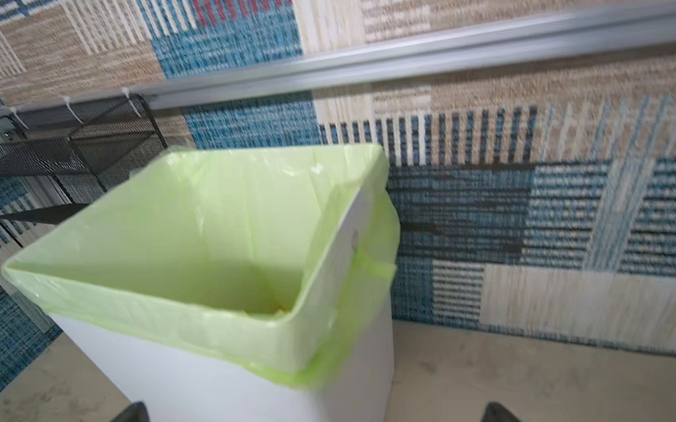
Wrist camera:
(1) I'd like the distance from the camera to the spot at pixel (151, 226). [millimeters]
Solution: The camera is 385 mm from the spot at pixel (151, 226).
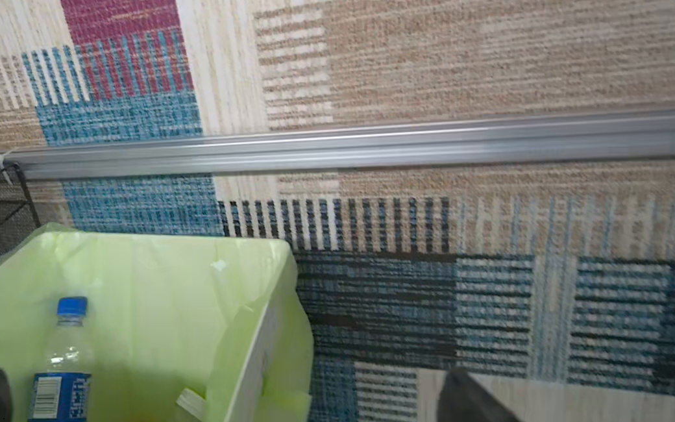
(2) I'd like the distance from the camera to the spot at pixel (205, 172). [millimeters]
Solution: The camera is 437 mm from the spot at pixel (205, 172).
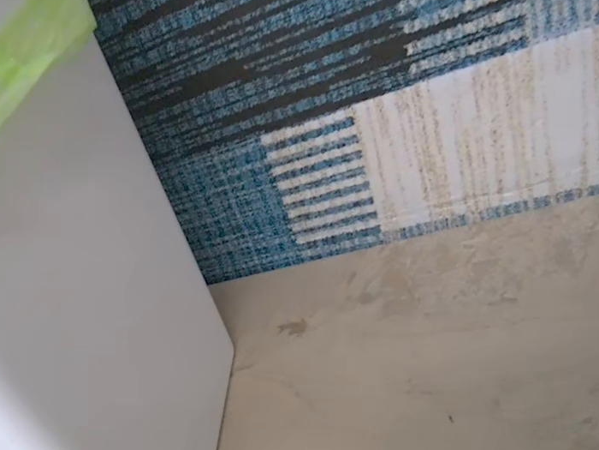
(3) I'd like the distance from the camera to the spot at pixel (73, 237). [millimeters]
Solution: The camera is 254 mm from the spot at pixel (73, 237).
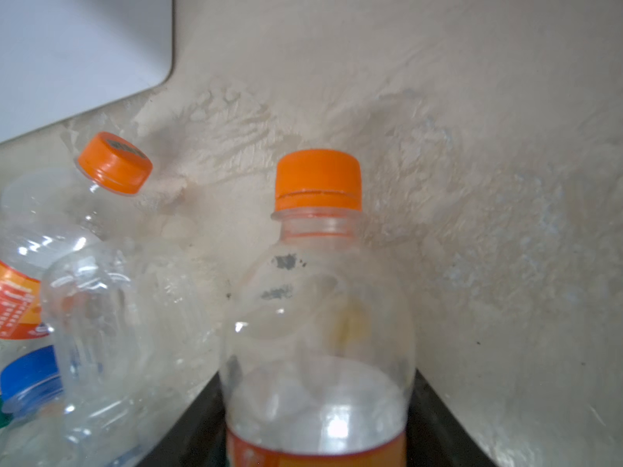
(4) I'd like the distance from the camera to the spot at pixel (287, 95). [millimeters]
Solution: The camera is 156 mm from the spot at pixel (287, 95).
